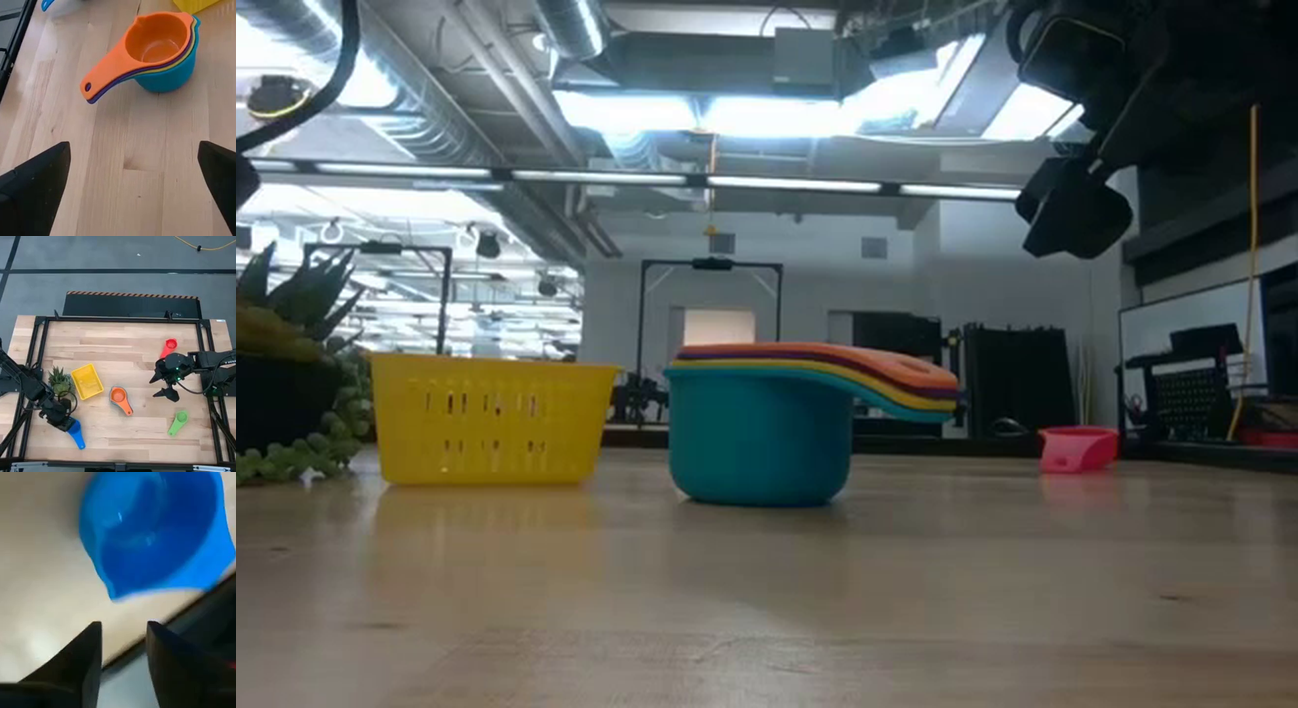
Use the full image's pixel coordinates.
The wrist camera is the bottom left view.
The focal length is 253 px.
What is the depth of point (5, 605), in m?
0.136
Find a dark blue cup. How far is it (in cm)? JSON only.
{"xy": [155, 522], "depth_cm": 13.4}
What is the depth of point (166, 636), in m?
0.088
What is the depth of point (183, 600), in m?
0.230
